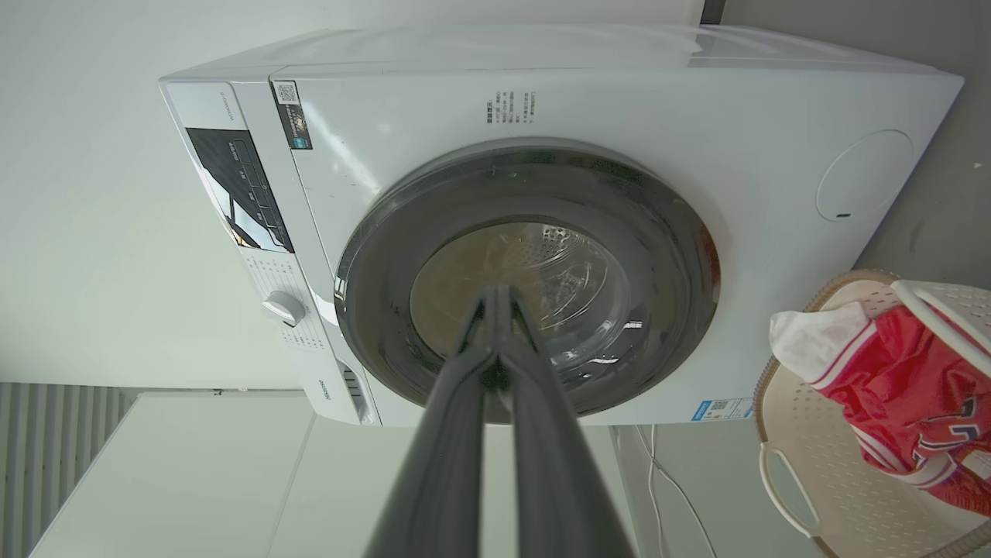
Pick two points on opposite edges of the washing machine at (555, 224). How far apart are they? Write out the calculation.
Real size ≈ 81.2 cm
Edge pixels: (222, 226), (878, 223)
Apparent size = sqrt((878 - 222)^2 + (226 - 223)^2) = 656 px
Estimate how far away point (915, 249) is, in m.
0.443
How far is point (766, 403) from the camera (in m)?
0.521
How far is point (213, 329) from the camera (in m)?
1.345
